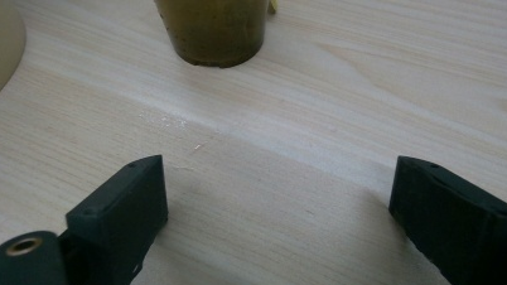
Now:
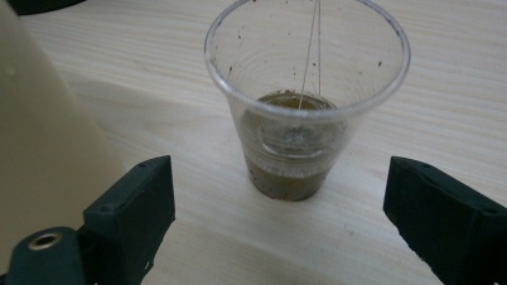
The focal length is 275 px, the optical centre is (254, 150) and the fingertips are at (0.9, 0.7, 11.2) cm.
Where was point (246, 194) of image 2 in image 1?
[164, 60]
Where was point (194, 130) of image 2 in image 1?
[117, 1]
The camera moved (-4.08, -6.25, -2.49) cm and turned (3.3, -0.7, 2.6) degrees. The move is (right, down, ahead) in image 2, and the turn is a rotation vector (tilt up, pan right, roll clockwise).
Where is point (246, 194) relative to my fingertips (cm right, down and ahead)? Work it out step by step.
In image 1: (164, 60)
Lens distortion: small
Without the rotation = (164, 60) rotated by (-3.3, 0.7, -2.6) degrees = (166, 82)
Disparity in y = 82 - 194 = -112 px
Pixels from centre = 82 - 150 = -68 px
Depth = (focal length * move down - pixels from centre * move ahead) / disparity = (275 * (-6.25) - (-68) * (-2.49)) / (-112) = (-1718.75 - 169.32) / (-112) = -1888.07 / (-112) = 16.9 cm
Right of the camera = (x - centre x) * depth / focal length = (246 - 254) * 16.9 / 275 = -0.5 cm
Down from the camera = (y - centre y) * depth / focal length = (194 - 150) * 16.9 / 275 = 2.7 cm
Offset = (right, down, depth) - fingertips = (-0.5, 2.7, 16.9) - (0.9, 0.7, 11.2) = (-1.4, 2.0, 5.7) cm
Is that point where the fingertips would close? no
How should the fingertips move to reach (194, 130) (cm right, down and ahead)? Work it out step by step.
In image 1: (117, 1)
Lens distortion: small
Without the rotation = (117, 1) rotated by (-3.3, 0.7, -2.6) degrees = (119, 28)
Disparity in y = 28 - 130 = -102 px
Pixels from centre = 28 - 150 = -122 px
Depth = (focal length * move down - pixels from centre * move ahead) / disparity = (275 * (-6.25) - (-122) * (-2.49)) / (-102) = (-1718.75 - 303.78) / (-102) = -2022.53 / (-102) = 19.8 cm
Right of the camera = (x - centre x) * depth / focal length = (194 - 254) * 19.8 / 275 = -4.3 cm
Down from the camera = (y - centre y) * depth / focal length = (130 - 150) * 19.8 / 275 = -1.4 cm
Offset = (right, down, depth) - fingertips = (-4.3, -1.4, 19.8) - (0.9, 0.7, 11.2) = (-5.2, -2.1, 8.6) cm
Is that point where the fingertips would close? no
